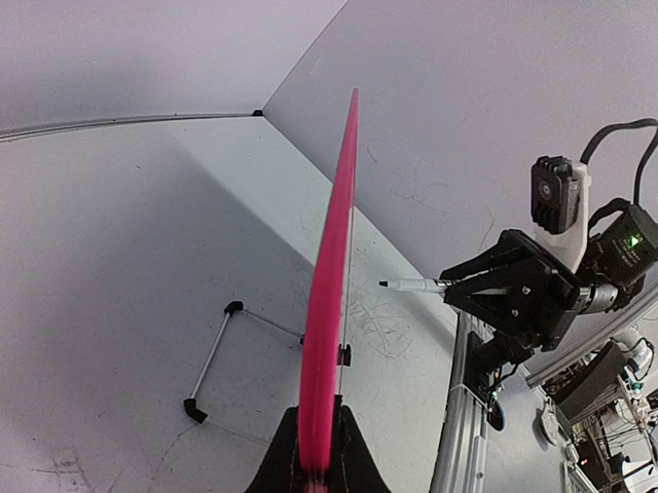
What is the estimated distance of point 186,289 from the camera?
0.381 meters

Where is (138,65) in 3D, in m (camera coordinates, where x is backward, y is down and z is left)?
(-0.464, -0.282, 0.293)

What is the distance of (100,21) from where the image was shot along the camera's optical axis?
34.6 cm

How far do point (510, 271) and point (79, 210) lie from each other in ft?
1.452

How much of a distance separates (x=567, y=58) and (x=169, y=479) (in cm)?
97.4

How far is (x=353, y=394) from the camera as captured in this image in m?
0.427

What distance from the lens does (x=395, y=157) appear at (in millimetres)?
807

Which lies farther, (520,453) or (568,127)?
(568,127)

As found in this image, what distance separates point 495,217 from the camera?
0.748 meters

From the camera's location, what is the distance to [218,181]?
563mm

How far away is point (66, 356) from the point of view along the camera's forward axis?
23.8 centimetres

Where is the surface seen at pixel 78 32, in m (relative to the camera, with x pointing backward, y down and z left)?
(-0.332, -0.277, 0.322)

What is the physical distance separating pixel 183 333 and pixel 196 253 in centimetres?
12.0

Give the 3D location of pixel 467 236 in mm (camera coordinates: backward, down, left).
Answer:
(-785, -8, -350)

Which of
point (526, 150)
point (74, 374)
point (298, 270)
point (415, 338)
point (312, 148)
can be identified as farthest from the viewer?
point (312, 148)

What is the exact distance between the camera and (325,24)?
767 millimetres

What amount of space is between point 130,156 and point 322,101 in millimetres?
531

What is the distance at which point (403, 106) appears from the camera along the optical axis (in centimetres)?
76.8

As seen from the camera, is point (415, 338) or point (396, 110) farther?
point (396, 110)

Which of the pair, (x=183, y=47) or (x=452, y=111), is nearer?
(x=183, y=47)

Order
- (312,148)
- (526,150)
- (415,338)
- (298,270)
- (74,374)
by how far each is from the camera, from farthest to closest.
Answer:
(312,148) → (526,150) → (415,338) → (298,270) → (74,374)

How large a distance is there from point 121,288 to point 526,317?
0.380 m

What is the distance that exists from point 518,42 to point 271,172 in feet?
2.063
